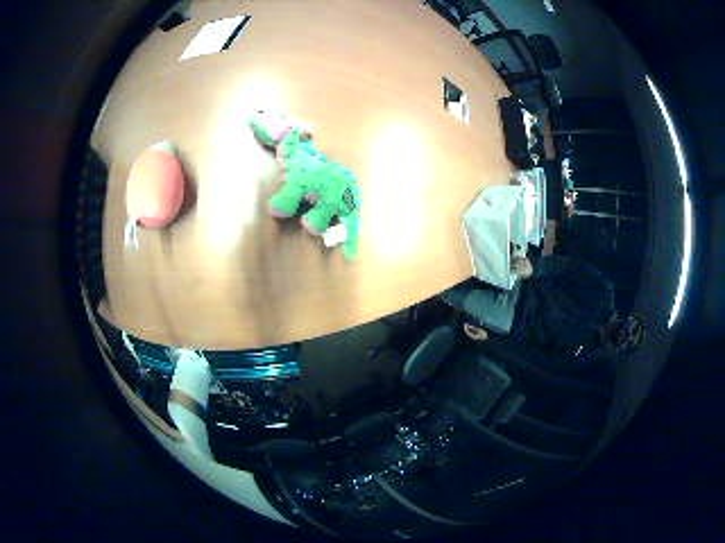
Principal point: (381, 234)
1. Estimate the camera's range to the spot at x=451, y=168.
~50.1 cm
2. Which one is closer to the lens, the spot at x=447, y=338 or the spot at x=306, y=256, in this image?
the spot at x=306, y=256
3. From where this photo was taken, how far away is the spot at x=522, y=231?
~58.5 cm
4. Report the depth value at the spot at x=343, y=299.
~34.9 cm
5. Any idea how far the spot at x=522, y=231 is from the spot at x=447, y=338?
~90.1 cm
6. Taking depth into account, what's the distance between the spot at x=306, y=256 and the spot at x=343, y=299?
~12.7 cm
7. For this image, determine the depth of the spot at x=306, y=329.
~30.8 cm
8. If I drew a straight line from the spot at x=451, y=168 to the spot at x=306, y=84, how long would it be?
~45.9 cm
